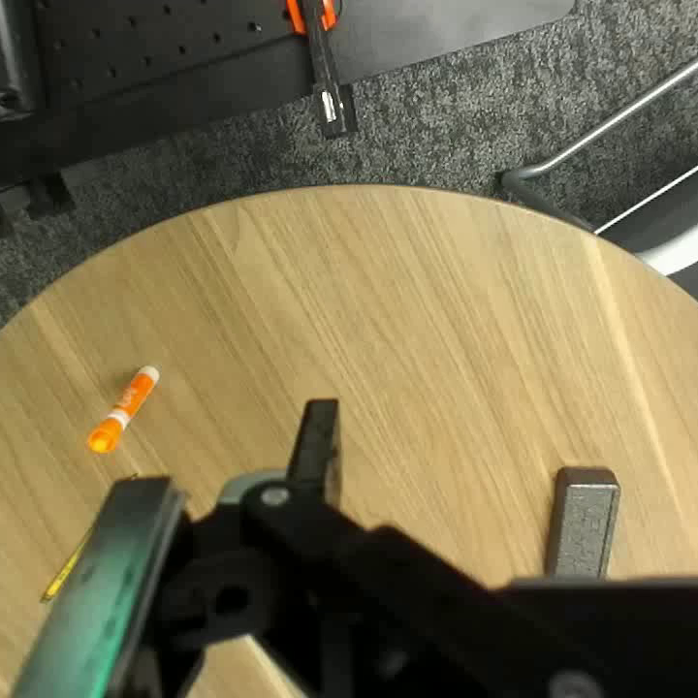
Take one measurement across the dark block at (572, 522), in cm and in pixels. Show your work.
Actual size ≈ 5.9 cm
Edge pixels: (550, 520), (614, 528)
Apparent size = √((614 − 550)² + (528 − 520)²) = 64 px
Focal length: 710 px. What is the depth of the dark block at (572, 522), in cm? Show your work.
Distance from the camera = focal length × actual size / apparent size = 710 × 5.9 / 64 = 65.5 cm
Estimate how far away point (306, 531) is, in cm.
10.5
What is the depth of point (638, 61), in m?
1.240
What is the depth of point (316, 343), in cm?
61.6
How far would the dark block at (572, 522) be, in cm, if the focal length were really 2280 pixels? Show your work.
Distance from the camera = focal length × actual size / apparent size = 2280 × 5.9 / 64 = 210.2 cm
